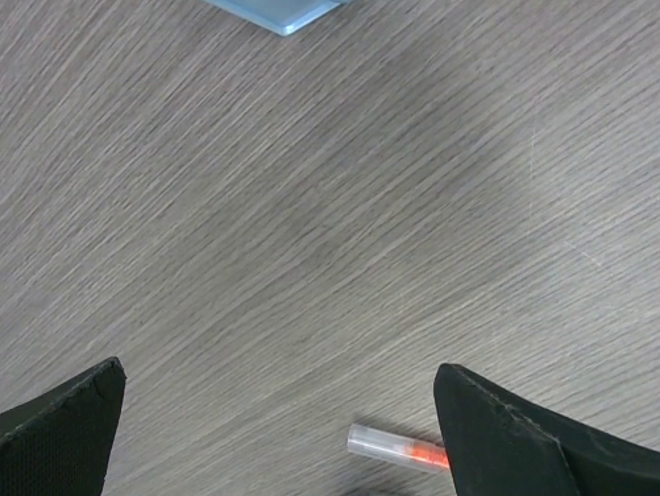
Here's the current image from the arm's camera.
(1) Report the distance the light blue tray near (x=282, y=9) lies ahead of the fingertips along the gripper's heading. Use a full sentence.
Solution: Along where the gripper points, the separation between its tips and the light blue tray near (x=282, y=9) is 145 mm.
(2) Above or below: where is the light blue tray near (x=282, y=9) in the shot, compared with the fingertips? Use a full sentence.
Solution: In the shot, the light blue tray near (x=282, y=9) is above the fingertips.
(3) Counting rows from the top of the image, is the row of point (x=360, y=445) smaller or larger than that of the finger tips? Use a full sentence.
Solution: The row number is larger for point (x=360, y=445).
